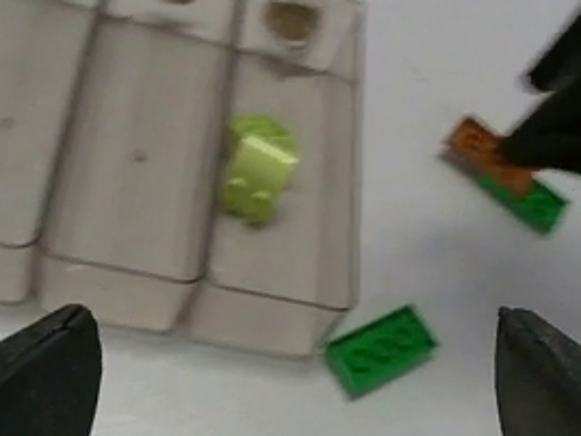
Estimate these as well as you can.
Teleop here, how wide is the bright green lego near (380, 352) so I can set the jaws (centimetres)? Number only.
=> 3.3
In this picture, how far from the camera is the bright green lego near (380, 352) (centimetres)? Number only.
=> 48.3
